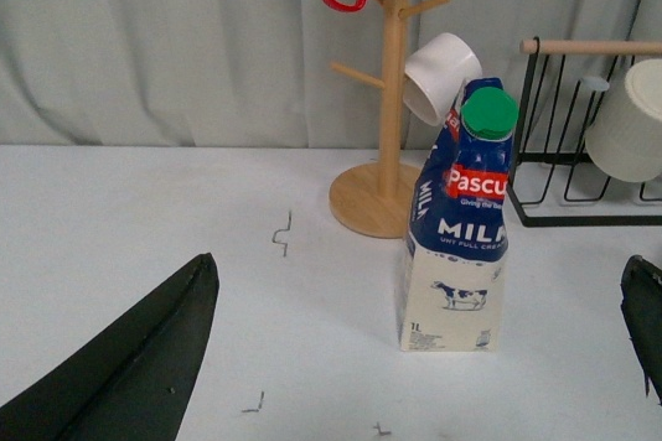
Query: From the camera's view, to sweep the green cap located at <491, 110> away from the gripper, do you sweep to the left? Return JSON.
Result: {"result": "no"}
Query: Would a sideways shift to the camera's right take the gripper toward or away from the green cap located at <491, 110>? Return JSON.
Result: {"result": "toward"}
